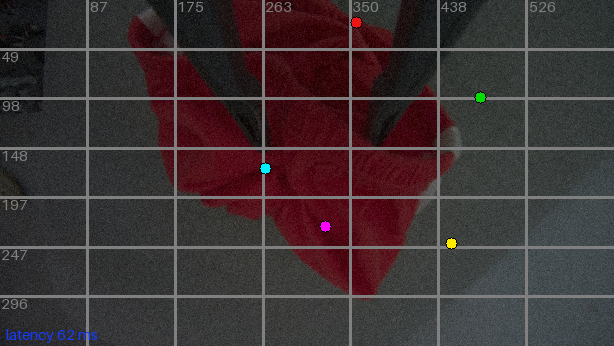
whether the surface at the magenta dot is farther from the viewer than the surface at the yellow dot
No
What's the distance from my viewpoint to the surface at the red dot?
~122 millimetres
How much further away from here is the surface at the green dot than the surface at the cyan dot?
~40 millimetres
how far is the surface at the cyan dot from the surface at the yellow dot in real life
~227 millimetres
